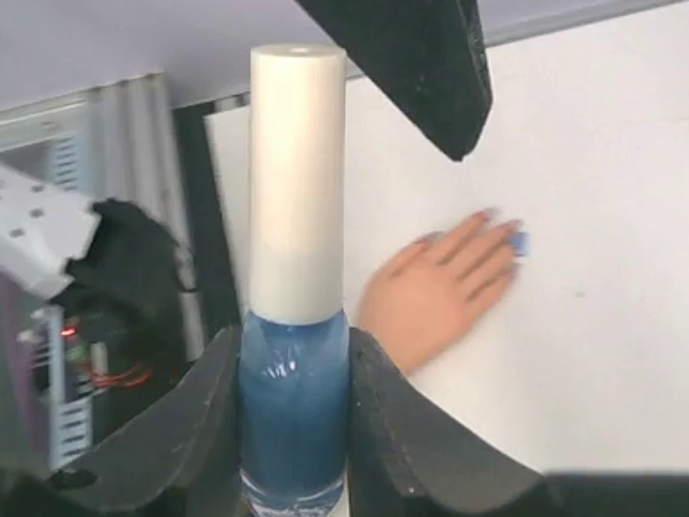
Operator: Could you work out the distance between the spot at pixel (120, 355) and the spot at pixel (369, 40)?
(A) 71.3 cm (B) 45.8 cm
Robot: B
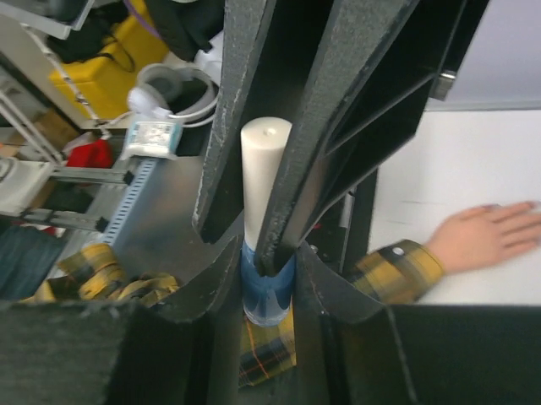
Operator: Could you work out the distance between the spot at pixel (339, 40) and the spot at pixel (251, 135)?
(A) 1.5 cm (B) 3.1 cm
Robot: B
